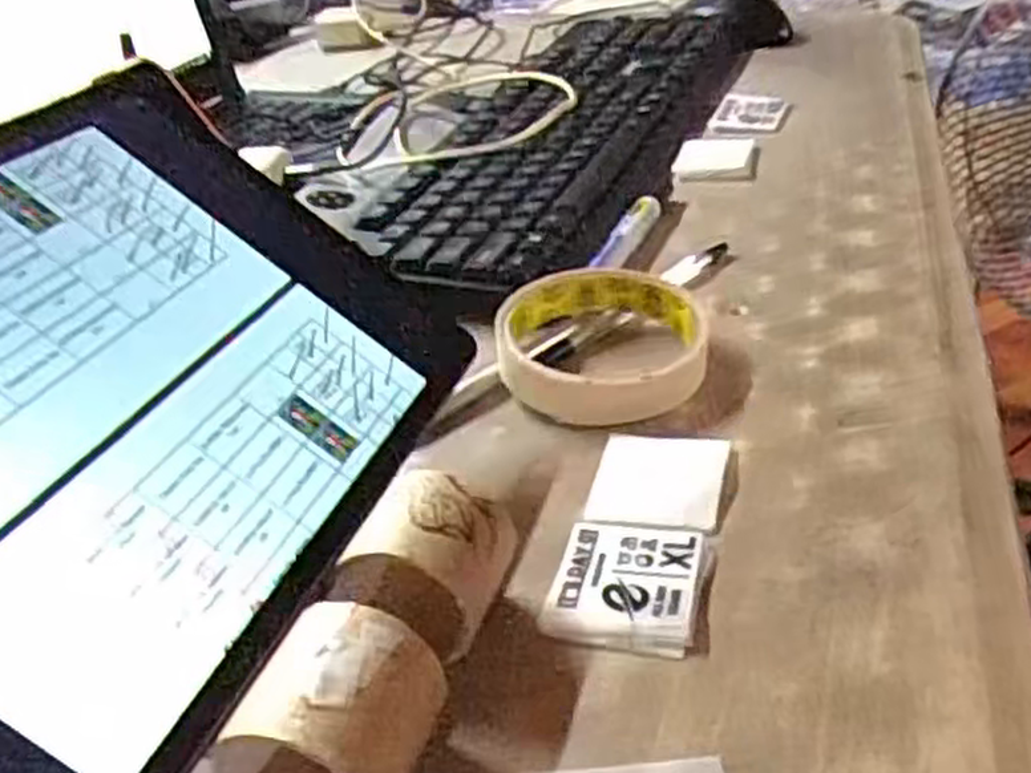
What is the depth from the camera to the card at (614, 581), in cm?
29.9
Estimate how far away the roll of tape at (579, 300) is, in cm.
40.3
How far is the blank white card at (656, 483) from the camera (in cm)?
34.2
